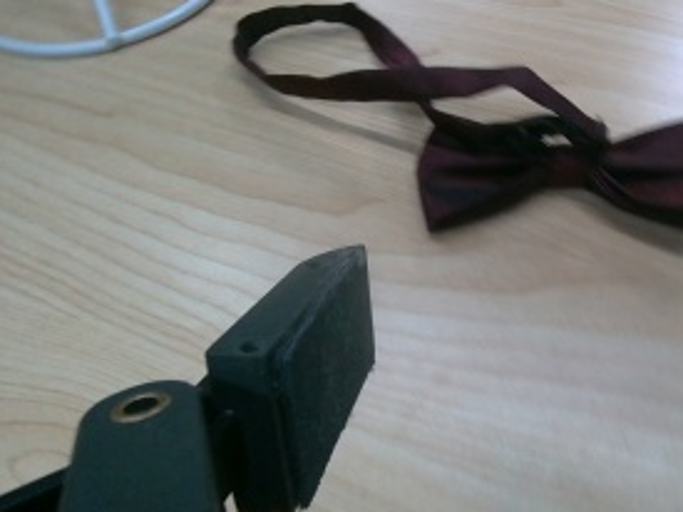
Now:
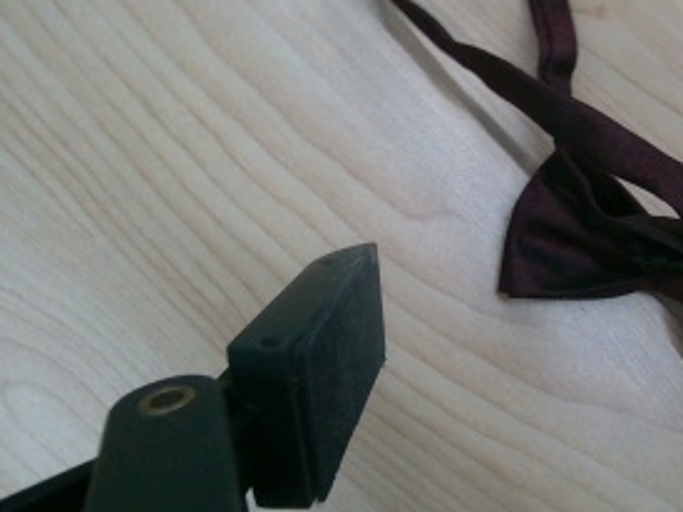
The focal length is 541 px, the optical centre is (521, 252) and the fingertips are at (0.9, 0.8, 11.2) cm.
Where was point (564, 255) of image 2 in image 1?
[468, 187]
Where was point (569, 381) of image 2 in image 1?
[519, 276]
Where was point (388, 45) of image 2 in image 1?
[287, 121]
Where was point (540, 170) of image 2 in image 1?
[427, 143]
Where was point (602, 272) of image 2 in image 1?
[503, 183]
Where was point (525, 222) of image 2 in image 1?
[428, 174]
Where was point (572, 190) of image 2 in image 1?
[455, 137]
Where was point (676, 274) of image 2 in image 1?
[557, 154]
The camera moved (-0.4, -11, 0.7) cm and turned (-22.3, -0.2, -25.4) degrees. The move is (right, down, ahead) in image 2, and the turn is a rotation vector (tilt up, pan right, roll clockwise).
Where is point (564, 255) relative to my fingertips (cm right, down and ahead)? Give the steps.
Same point in image 1: (468, 187)
Lens distortion: small
With the camera's turn undone = (468, 187) rotated by (22.3, 0.2, 25.4) degrees = (551, -62)
Parallax in y = -62 - 255 = -317 px
Pixels from centre = -62 - 252 = -314 px
Depth = (focal length * move down - pixels from centre * move ahead) / parallax = (541 * (-11) - (-314) * 0.7) / (-317) = (-5951 - (-219.8)) / (-317) = -5731.2 / (-317) = 18.1 cm
Right of the camera = (x - centre x) * depth / focal length = (564 - 521) * 18.1 / 541 = 1.4 cm
Down from the camera = (y - centre y) * depth / focal length = (255 - 252) * 18.1 / 541 = 0.1 cm
From the fingertips = (right, down, depth) - fingertips = (1.4, 0.1, 18.1) - (0.9, 0.8, 11.2) = (0.5, -0.7, 6.9) cm
Is that point where the fingertips would close? no
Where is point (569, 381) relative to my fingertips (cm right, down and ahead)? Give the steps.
Same point in image 1: (519, 276)
Lens distortion: small
With the camera's turn undone = (519, 276) rotated by (22.3, 0.2, 25.4) degrees = (558, 62)
Parallax in y = 62 - 381 = -319 px
Pixels from centre = 62 - 252 = -190 px
Depth = (focal length * move down - pixels from centre * move ahead) / parallax = (541 * (-11) - (-190) * 0.7) / (-319) = (-5951 - (-133)) / (-319) = -5818 / (-319) = 18.2 cm
Right of the camera = (x - centre x) * depth / focal length = (569 - 521) * 18.2 / 541 = 1.6 cm
Down from the camera = (y - centre y) * depth / focal length = (381 - 252) * 18.2 / 541 = 4.3 cm
From the fingertips = (right, down, depth) - fingertips = (1.6, 4.3, 18.2) - (0.9, 0.8, 11.2) = (0.7, 3.5, 7.0) cm
Is that point where the fingertips would close? no
